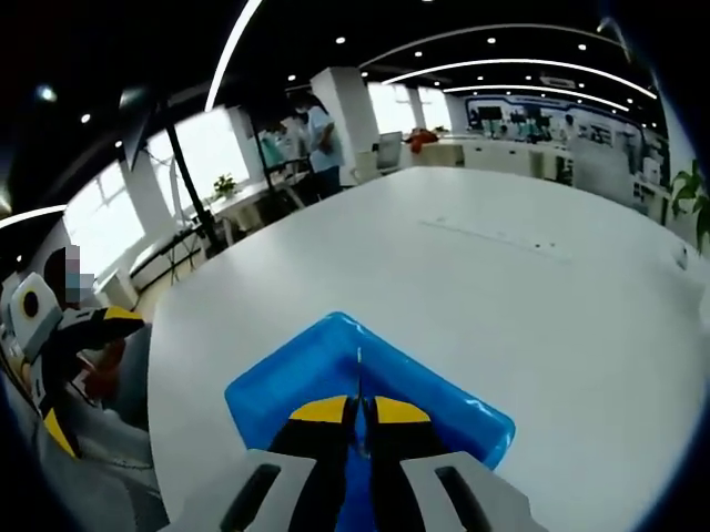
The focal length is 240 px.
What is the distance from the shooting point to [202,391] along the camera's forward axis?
210 millimetres

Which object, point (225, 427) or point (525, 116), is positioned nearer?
point (225, 427)

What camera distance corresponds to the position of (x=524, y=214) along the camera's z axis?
15.27 inches

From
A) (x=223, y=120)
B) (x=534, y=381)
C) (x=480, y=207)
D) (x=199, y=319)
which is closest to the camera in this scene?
(x=534, y=381)

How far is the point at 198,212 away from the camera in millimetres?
679

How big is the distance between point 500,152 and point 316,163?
1.82 meters

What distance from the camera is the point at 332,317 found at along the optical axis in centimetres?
19.4

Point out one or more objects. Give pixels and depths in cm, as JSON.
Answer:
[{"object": "tweezers", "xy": [359, 377], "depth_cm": 19.1}, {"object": "container", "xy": [276, 381], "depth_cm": 17.4}]

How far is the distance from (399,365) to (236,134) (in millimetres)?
4613

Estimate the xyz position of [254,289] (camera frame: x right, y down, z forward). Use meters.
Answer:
(-0.176, 0.012, 0.372)

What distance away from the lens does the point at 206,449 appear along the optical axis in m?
0.15

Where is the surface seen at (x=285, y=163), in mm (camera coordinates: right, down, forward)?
(-538, -890, 1521)

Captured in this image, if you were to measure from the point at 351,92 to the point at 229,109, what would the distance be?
2.19 m

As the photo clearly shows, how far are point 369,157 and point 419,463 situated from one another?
10.917 ft

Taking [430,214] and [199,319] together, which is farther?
[430,214]

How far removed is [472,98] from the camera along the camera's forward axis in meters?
4.08

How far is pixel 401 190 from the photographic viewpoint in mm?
668

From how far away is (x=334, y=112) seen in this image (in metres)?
3.12
